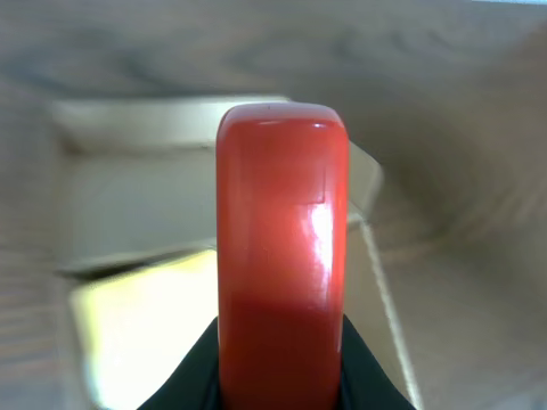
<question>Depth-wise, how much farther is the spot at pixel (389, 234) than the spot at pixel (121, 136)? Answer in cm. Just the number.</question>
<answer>6.9</answer>
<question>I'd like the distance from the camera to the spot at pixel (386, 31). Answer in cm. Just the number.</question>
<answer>48.1</answer>
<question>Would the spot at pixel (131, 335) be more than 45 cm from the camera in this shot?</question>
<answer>no</answer>
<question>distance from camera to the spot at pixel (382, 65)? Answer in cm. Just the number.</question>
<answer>45.8</answer>
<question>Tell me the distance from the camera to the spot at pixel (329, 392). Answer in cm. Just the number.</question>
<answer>6.2</answer>
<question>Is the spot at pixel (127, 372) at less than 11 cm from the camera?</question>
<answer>no</answer>
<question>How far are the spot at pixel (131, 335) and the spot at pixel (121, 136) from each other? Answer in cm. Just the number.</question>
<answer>16.4</answer>
